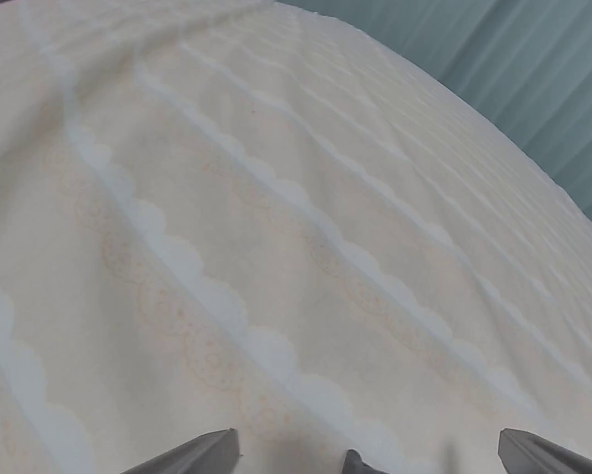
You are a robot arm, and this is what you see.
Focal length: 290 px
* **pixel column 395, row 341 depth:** 12.5 centimetres
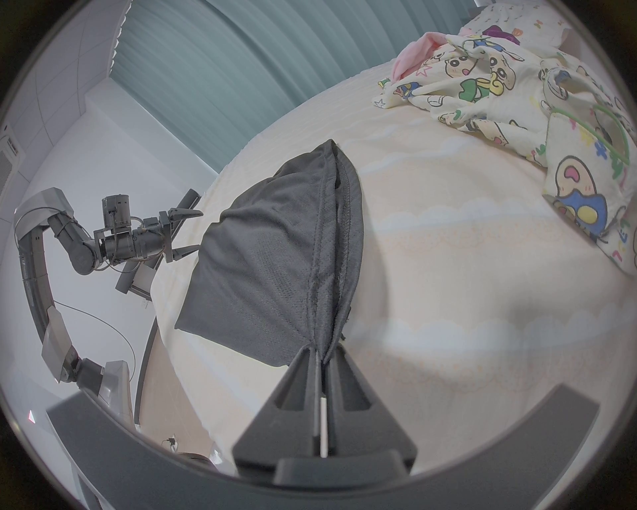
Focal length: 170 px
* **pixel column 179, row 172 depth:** 179.2 centimetres
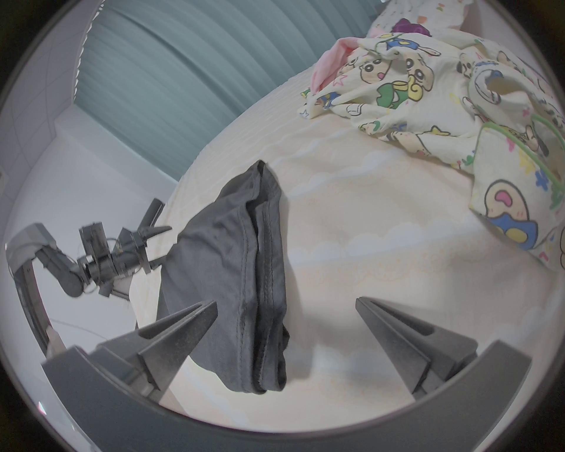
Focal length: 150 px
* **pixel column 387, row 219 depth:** 9.7 centimetres
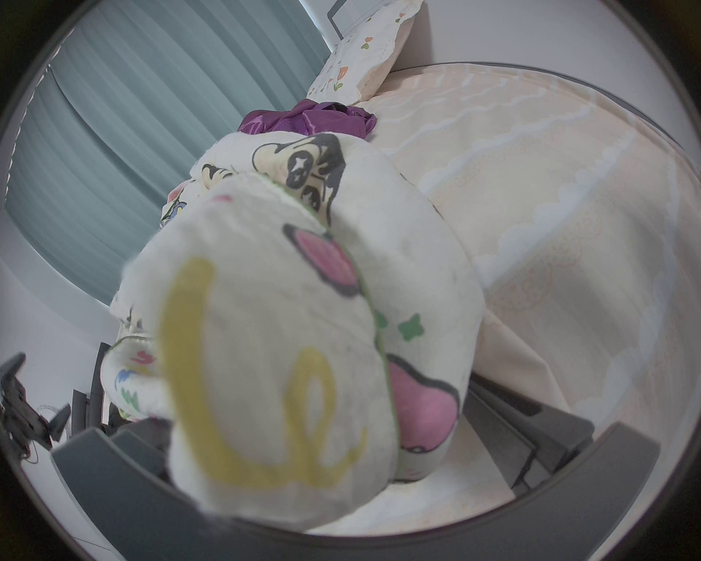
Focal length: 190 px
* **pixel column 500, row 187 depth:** 9.5 centimetres
